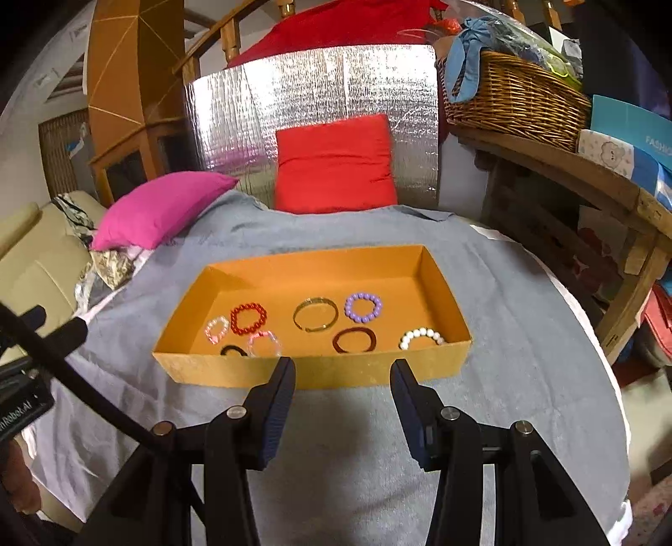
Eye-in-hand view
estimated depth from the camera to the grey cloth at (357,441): 222 mm.
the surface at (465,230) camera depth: 547 mm.
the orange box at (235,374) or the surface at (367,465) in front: The surface at (367,465).
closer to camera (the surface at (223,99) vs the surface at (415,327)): The surface at (415,327).
